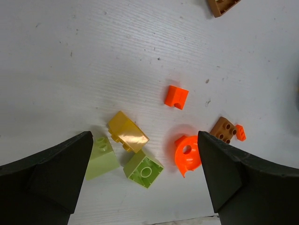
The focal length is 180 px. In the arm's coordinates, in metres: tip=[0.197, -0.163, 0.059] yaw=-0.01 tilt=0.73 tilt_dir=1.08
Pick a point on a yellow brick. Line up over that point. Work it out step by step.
Yellow brick: pixel (128, 138)
Spot straight below the gripper: (135, 127)
Offset right in the picture ≈ -0.007 m
Offset up in the picture ≈ -0.010 m
Picture right, in the arm's axes = (cos(yaw), sin(yaw)) = (cos(-0.01), sin(-0.01)) = (1.000, -0.010)
Picture up, in the arm's axes = (-sin(yaw), cos(yaw)) = (0.010, 1.000)
Move = offset right × picture right + offset up × picture up = -0.007 × (1.000, -0.010) + (-0.010) × (0.010, 1.000) = (-0.007, -0.010) m
Goal = tip + move = (0.197, -0.163) + (-0.007, -0.010) = (0.190, -0.173) m
Length of the move = √((-0.007)² + (-0.010)²) = 0.012 m
Lined up before moving (within 0.02 m)? 0.012 < 0.02, so yes
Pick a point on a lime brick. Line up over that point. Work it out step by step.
Lime brick: pixel (102, 158)
Spot straight below the gripper: (135, 127)
Offset right in the picture ≈ -0.032 m
Offset up in the picture ≈ -0.025 m
Picture right, in the arm's axes = (cos(yaw), sin(yaw)) = (cos(-0.01), sin(-0.01)) = (1.000, -0.010)
Picture up, in the arm's axes = (-sin(yaw), cos(yaw)) = (0.010, 1.000)
Move = offset right × picture right + offset up × picture up = -0.032 × (1.000, -0.010) + (-0.025) × (0.010, 1.000) = (-0.032, -0.025) m
Goal = tip + move = (0.197, -0.163) + (-0.032, -0.025) = (0.165, -0.188) m
Length of the move = √((-0.032)² + (-0.025)²) = 0.041 m
Lined up before moving (within 0.02 m)? 0.041 ≥ 0.02, so no
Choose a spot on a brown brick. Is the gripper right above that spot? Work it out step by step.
Brown brick: pixel (225, 130)
Spot straight below the gripper: (135, 127)
Offset right in the picture ≈ 0.133 m
Offset up in the picture ≈ -0.030 m
Picture right, in the arm's axes = (cos(yaw), sin(yaw)) = (cos(-0.01), sin(-0.01)) = (1.000, -0.010)
Picture up, in the arm's axes = (-sin(yaw), cos(yaw)) = (0.010, 1.000)
Move = offset right × picture right + offset up × picture up = 0.133 × (1.000, -0.010) + (-0.030) × (0.010, 1.000) = (0.133, -0.031) m
Goal = tip + move = (0.197, -0.163) + (0.133, -0.031) = (0.330, -0.194) m
Length of the move = √(0.133² + (-0.031)²) = 0.137 m
Lined up (within 0.02 m)? 0.137 ≥ 0.02, so no
